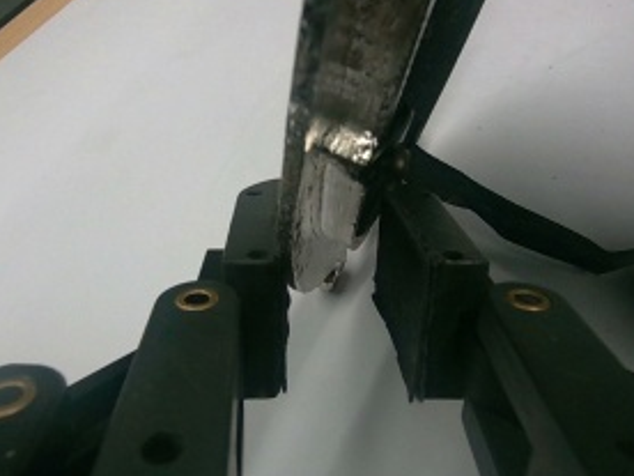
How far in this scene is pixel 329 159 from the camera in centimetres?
7.7

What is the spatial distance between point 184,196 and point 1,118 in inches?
5.79

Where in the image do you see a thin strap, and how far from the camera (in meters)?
[550,235], 0.145 meters

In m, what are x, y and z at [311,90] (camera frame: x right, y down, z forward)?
(-0.001, -0.020, 0.069)

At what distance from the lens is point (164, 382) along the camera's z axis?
0.06 m

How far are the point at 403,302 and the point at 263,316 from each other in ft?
0.09

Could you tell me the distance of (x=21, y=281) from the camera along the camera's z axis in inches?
7.25

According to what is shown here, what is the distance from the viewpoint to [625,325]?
125 millimetres

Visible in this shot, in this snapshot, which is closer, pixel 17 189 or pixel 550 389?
pixel 550 389

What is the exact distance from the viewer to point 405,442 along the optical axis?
12.1 cm

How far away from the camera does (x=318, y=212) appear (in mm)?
85

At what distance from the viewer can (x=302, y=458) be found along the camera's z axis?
0.12m

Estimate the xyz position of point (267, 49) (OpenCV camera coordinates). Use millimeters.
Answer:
(-24, -91, 241)

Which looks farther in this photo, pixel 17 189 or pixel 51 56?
pixel 51 56

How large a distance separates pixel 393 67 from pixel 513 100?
0.13 m

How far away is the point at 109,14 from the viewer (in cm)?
31.2

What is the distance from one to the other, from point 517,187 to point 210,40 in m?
0.18

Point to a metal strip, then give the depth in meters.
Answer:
(354, 74), 0.067 meters

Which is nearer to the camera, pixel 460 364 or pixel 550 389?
pixel 550 389
